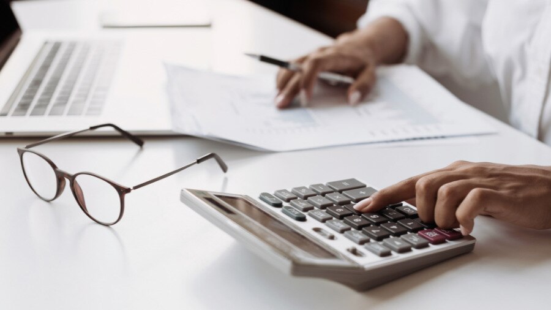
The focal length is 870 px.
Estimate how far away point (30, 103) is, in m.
0.82
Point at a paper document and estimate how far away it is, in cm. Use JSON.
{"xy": [326, 111], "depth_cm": 85.0}
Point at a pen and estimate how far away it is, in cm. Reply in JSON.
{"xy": [297, 68], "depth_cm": 88.4}
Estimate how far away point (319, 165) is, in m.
0.72
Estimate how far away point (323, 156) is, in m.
0.74
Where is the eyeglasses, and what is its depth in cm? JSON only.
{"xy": [87, 184], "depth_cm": 67.3}
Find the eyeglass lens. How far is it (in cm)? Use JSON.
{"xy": [97, 198], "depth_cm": 65.3}
